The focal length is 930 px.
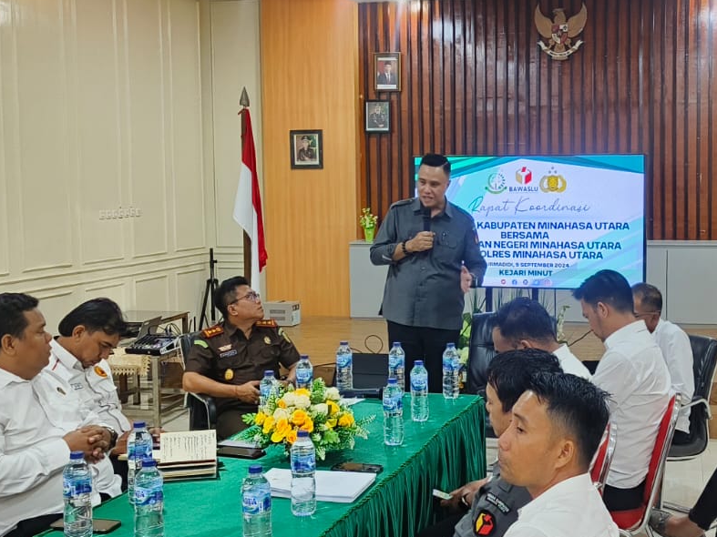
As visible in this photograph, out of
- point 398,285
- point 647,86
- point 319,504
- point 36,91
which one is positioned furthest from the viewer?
point 647,86

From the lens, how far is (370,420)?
364 cm

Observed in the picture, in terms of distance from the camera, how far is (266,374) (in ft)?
11.8

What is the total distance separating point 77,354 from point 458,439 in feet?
4.87

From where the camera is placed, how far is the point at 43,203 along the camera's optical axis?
7.18 meters

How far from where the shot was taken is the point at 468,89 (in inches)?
351

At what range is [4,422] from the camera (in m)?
3.04

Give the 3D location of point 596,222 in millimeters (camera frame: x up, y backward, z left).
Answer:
(397, -7885, -2055)

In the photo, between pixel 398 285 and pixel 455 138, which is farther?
pixel 455 138

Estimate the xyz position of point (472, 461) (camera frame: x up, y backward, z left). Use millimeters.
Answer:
(-812, -3935, -485)

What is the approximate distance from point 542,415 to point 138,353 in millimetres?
4744

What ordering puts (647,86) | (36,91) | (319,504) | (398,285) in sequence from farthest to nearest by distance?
(647,86), (36,91), (398,285), (319,504)

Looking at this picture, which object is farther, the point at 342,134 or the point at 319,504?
the point at 342,134

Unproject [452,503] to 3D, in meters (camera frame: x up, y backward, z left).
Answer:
(-0.85, -3.36, -0.34)

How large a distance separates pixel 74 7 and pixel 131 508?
5.71 meters

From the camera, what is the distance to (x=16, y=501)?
9.89 feet

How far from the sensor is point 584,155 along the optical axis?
26.3 feet

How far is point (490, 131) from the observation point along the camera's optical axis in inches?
350

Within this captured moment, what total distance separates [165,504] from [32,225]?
4.85 meters

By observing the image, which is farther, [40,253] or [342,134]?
[342,134]

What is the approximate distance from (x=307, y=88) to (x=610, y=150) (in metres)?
3.03

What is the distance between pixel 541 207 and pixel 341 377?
3.90 metres

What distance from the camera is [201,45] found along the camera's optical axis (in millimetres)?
9438
